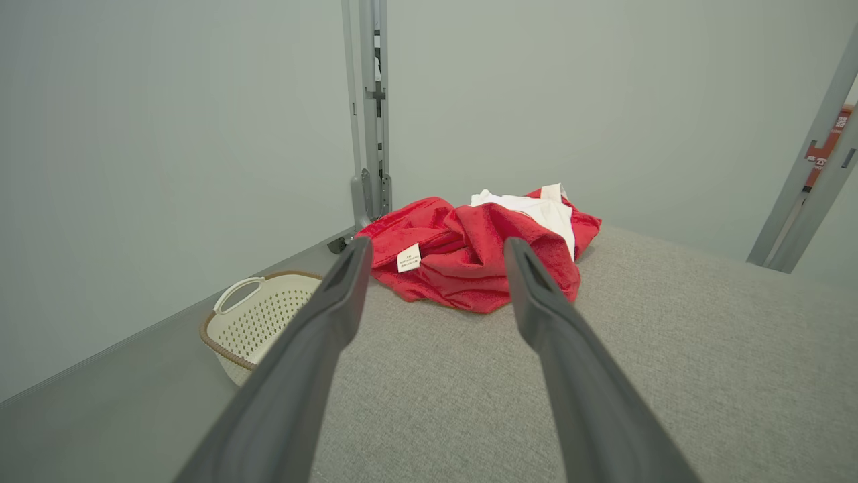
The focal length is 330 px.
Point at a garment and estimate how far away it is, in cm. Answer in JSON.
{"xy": [460, 233], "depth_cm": 32.9}
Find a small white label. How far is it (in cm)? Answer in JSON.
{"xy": [409, 255], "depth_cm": 35.5}
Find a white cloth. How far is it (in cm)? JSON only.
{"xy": [546, 208], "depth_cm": 40.2}
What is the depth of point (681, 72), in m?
0.623
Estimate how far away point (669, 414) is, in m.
0.228
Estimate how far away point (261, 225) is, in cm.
83.1
